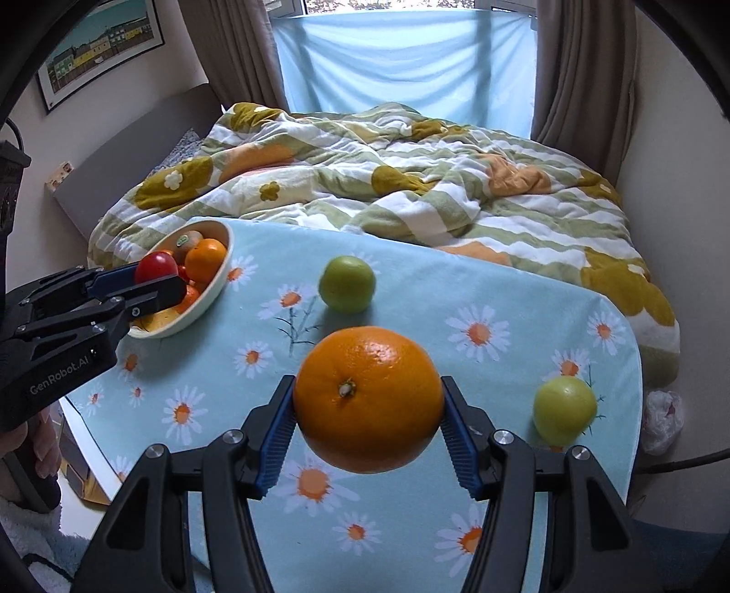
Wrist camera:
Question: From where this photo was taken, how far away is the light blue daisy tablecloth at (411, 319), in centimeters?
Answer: It's 26.1 cm away.

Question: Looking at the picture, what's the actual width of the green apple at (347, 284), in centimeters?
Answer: I'd say 4.9 cm.

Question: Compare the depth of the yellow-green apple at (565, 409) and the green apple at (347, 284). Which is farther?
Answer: The green apple sits farther back.

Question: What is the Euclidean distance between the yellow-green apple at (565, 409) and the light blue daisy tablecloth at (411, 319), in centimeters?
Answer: Estimated: 15.9 cm.

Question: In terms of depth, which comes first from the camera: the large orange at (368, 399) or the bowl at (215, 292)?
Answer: I'd say the large orange.

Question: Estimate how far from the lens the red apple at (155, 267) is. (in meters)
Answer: Roughly 0.134 m.

